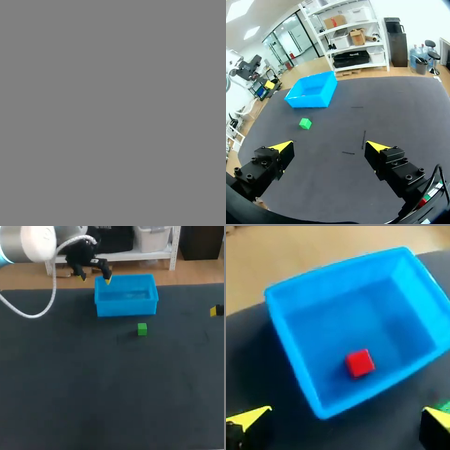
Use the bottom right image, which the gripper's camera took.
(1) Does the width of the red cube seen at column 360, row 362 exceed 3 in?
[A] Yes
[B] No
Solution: B
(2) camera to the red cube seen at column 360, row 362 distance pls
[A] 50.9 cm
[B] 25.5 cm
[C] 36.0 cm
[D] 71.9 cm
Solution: B
